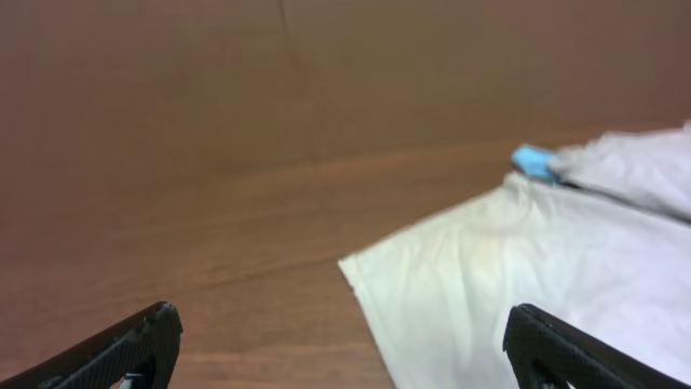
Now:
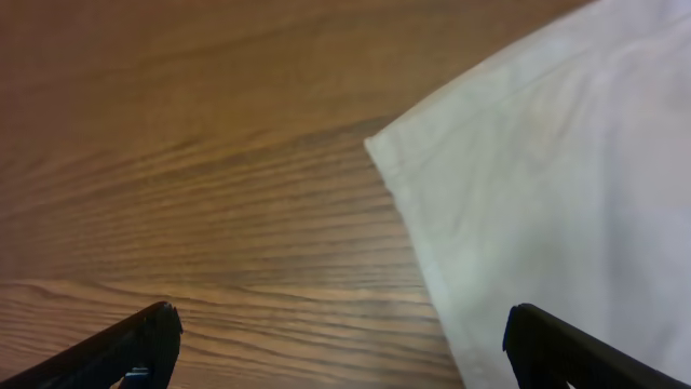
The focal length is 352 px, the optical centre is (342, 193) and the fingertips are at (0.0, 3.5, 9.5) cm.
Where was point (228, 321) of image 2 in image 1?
[227, 374]
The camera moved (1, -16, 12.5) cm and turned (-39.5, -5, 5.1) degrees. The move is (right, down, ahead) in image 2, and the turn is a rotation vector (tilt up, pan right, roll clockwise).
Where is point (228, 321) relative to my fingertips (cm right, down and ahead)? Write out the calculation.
Same point in image 1: (227, 374)
Lens distortion: small
Corrected for the turn = (227, 374) rotated by (39.5, 5, -5.1) degrees = (274, 123)
Parallax in y = 123 - 321 = -198 px
Pixels from centre = 123 - 193 = -70 px
Depth = (focal length × move down - pixels from centre × move ahead) / parallax = (352 × (-16) - (-70) × 12.5) / (-198) = (-5632 - (-875)) / (-198) = -4757 / (-198) = 24.0 cm
Right of the camera = (x - centre x) × depth / focal length = (228 - 342) × 24.0 / 352 = -7.8 cm
Down from the camera = (y - centre y) × depth / focal length = (321 - 193) × 24.0 / 352 = 8.7 cm
Offset = (right, down, depth) - fingertips = (-7.8, 8.7, 24.0) - (0.0, 3.5, 9.5) = (-7.8, 5.2, 14.5) cm
Between the fingers? no
